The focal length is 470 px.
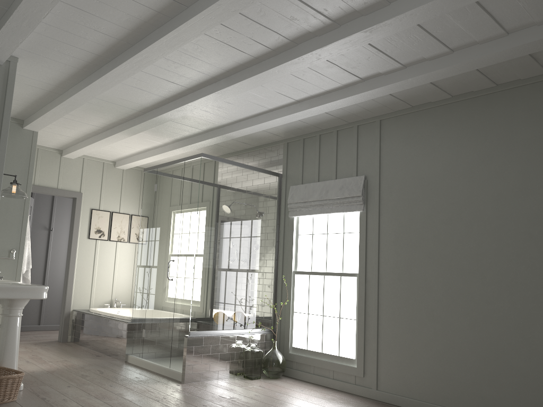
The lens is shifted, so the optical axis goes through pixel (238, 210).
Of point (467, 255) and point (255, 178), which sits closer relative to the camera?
point (467, 255)

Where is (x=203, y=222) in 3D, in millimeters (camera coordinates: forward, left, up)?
(4965, 369, -127)

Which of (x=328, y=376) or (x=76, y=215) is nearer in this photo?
(x=328, y=376)

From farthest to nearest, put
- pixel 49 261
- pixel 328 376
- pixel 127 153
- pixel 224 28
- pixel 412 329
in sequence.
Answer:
1. pixel 49 261
2. pixel 127 153
3. pixel 328 376
4. pixel 412 329
5. pixel 224 28

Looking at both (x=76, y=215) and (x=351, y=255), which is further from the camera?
(x=76, y=215)

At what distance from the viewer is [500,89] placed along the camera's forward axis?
12.8 ft

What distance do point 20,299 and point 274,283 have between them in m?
2.78

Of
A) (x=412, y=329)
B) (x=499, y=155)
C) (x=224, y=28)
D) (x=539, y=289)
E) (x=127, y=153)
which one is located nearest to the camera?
(x=224, y=28)

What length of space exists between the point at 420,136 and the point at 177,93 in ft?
7.65

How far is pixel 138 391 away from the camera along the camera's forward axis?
4.23 meters

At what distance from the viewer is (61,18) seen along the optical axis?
3257 millimetres

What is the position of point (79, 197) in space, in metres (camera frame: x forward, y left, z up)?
(7.03, 2.38, 0.19)

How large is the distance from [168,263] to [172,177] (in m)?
1.00

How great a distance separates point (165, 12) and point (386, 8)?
1412mm

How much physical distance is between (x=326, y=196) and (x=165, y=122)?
1926 mm

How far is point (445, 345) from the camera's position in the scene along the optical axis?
157 inches

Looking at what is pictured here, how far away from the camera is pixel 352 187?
4.88 metres

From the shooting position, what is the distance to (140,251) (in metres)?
5.72

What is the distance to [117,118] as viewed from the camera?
5.35m

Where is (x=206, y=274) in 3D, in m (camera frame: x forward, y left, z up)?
(4.93, 0.34, -0.67)

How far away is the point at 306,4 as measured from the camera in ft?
9.63

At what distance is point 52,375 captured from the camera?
4642 millimetres

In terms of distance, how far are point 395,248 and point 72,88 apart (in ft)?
11.3
